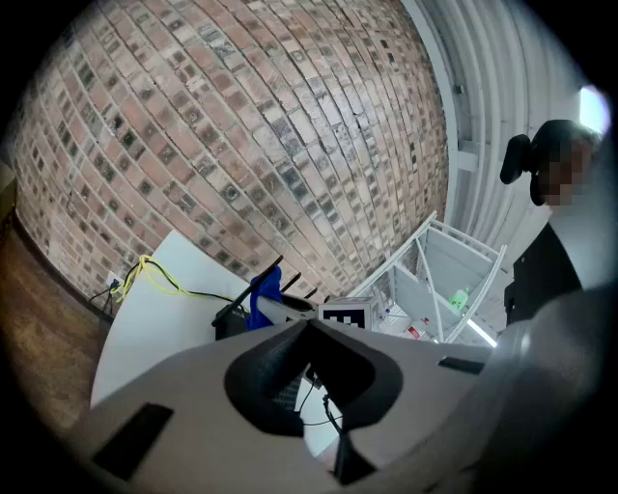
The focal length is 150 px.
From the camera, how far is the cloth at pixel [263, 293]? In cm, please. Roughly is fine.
26 centimeters.

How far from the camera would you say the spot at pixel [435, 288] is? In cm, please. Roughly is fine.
136 centimeters.

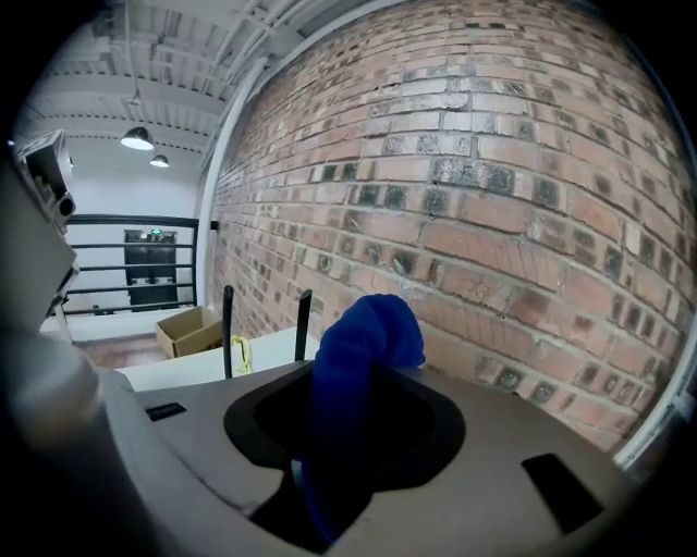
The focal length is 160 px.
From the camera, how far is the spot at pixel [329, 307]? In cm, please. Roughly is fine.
43 centimeters.

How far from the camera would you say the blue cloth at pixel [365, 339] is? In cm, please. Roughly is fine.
10 centimeters.

